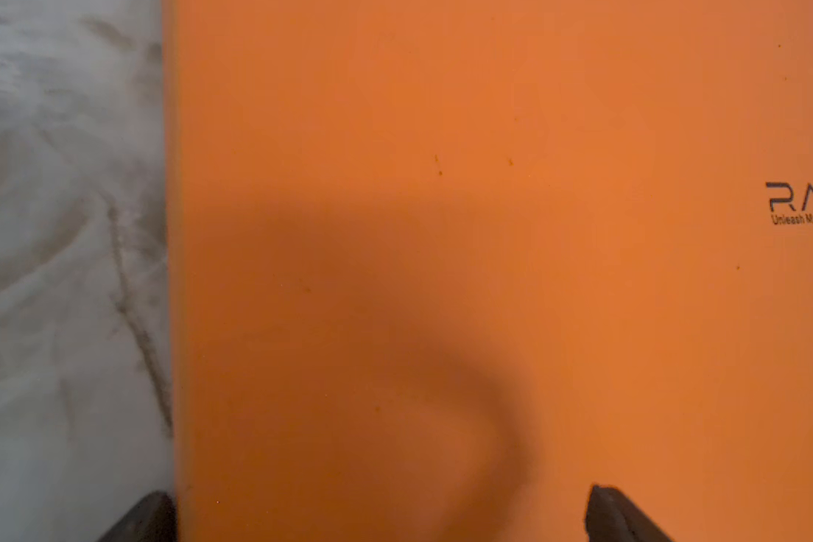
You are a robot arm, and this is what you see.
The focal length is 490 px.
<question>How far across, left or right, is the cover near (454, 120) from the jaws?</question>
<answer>For the fingers to line up with the cover, the hand should shift 1.8 centimetres to the right.</answer>
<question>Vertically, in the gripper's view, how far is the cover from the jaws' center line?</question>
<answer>The up/down move of the end effector in its own frame that lines it up with the cover is 5.9 centimetres up.</answer>
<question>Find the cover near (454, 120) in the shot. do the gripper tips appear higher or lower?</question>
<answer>In the shot, the gripper tips appear lower than the cover near (454, 120).</answer>
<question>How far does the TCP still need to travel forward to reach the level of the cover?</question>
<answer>The cover lies ahead of the gripper tips, along the gripper axis, by 5.4 centimetres.</answer>
